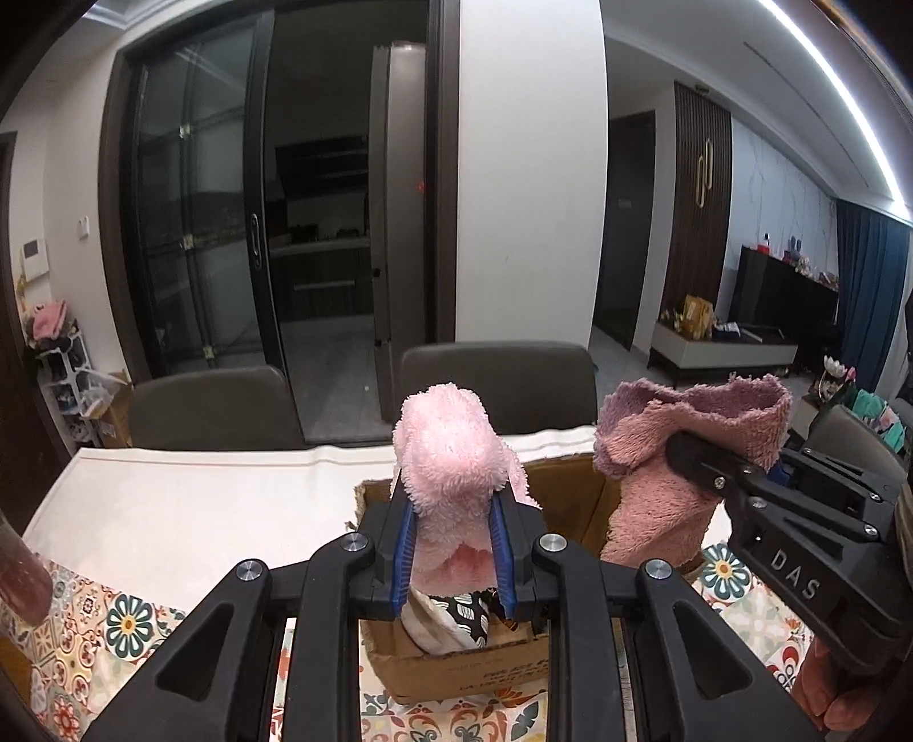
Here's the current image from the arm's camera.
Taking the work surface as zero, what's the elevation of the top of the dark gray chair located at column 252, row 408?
10.5cm
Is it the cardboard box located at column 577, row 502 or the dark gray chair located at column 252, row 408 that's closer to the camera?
The cardboard box
